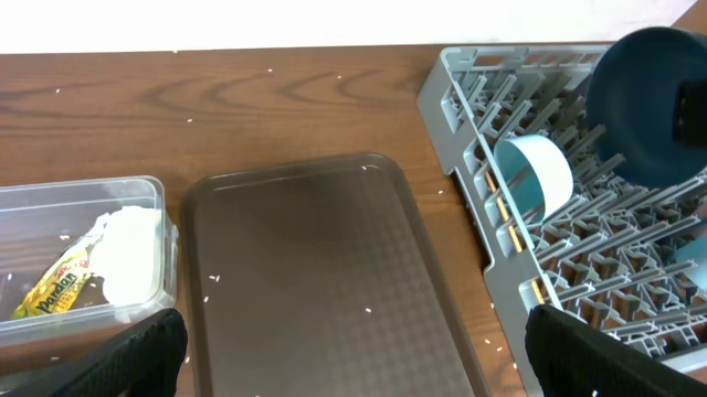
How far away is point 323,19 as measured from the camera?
0.59m

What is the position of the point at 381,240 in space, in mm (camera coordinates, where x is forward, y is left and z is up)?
(473, -33, -55)

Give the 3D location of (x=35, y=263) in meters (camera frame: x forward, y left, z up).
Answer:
(0.392, 0.354, -0.071)

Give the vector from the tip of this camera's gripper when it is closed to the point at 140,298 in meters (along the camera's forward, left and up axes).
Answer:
(0.217, 0.188, -0.053)

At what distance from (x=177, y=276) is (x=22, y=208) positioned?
16.1 cm

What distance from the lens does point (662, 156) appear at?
459mm

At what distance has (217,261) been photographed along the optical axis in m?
0.42

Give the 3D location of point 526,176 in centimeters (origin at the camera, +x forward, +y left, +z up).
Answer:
(43.3, -20.6, 2.7)

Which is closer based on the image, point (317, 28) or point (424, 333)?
point (424, 333)

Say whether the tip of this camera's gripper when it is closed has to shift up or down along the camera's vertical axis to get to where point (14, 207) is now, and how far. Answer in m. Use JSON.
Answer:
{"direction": "up", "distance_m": 0.025}

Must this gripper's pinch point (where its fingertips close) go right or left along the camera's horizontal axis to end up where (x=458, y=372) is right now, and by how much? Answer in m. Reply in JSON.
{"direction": "right", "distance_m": 0.119}

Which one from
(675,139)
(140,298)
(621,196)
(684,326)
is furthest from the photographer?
(621,196)

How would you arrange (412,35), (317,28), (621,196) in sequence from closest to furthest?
1. (621,196)
2. (317,28)
3. (412,35)

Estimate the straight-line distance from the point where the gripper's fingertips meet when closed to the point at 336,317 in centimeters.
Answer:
33.9

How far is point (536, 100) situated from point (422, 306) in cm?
43.6

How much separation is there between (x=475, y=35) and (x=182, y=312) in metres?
0.69

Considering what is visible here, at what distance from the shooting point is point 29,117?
47.7cm

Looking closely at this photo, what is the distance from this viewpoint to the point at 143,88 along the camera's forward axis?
0.53m

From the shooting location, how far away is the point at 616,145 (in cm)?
51.6

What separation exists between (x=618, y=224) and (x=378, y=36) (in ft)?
1.64

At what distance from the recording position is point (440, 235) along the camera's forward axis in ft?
1.62

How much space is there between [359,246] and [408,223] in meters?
0.08

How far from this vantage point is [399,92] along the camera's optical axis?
61.3 cm

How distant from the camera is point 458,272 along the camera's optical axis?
1.553 ft

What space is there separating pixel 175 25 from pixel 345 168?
342mm

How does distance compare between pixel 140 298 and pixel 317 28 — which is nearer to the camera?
pixel 140 298

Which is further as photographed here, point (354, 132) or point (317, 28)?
point (317, 28)
